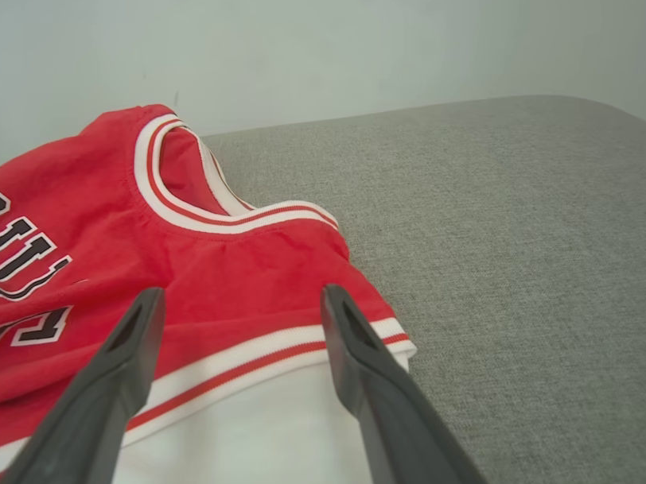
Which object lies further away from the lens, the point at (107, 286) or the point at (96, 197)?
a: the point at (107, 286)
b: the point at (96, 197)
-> b
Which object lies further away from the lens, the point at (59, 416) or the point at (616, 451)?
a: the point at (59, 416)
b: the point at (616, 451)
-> b
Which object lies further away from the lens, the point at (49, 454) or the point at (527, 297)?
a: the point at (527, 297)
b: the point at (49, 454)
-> a
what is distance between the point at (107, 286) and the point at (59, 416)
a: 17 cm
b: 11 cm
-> b
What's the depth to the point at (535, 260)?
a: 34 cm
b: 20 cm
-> b
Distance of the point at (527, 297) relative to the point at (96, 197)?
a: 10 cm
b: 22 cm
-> b
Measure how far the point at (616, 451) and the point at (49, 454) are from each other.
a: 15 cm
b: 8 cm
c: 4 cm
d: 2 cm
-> a
